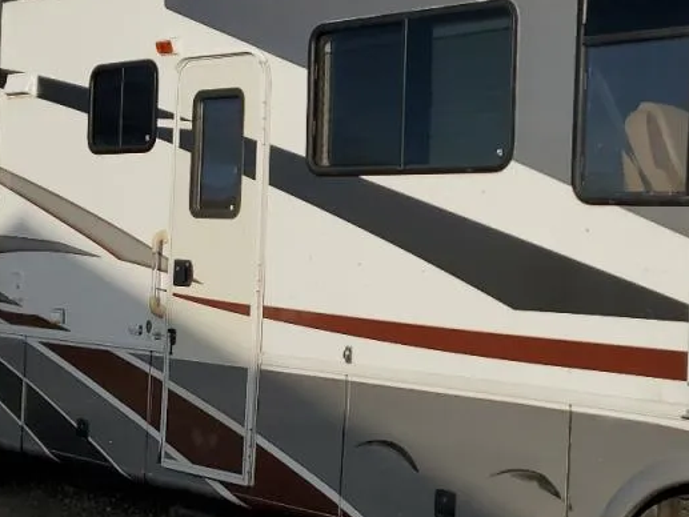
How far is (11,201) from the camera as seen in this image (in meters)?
7.55

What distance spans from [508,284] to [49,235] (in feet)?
10.3

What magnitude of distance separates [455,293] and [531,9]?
3.71 feet

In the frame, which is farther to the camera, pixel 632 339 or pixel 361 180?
pixel 361 180

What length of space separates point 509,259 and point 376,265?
70 cm

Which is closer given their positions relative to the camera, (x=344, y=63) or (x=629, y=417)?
(x=629, y=417)

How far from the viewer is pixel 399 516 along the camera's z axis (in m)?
5.35

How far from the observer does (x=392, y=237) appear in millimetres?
5405

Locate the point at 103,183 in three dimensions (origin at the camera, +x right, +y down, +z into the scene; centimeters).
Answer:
(-121, -38, 688)

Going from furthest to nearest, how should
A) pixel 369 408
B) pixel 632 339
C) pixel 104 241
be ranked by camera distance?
pixel 104 241 → pixel 369 408 → pixel 632 339

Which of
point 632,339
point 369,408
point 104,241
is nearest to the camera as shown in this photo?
point 632,339

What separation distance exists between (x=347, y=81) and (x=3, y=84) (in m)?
2.75

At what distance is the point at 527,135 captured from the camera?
4914mm

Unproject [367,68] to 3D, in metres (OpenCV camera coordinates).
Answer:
(0.10, -0.80, 5.57)

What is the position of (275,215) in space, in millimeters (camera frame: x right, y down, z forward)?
(-302, -193, 5929)

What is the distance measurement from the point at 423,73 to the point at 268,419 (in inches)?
66.9

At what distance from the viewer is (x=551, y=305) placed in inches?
190

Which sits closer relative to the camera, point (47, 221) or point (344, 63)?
point (344, 63)

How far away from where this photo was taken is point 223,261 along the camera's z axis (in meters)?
6.16

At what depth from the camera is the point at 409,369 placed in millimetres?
5335

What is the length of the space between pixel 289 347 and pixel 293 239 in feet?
1.55

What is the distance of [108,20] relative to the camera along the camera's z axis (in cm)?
692

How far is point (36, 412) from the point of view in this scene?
24.0 feet
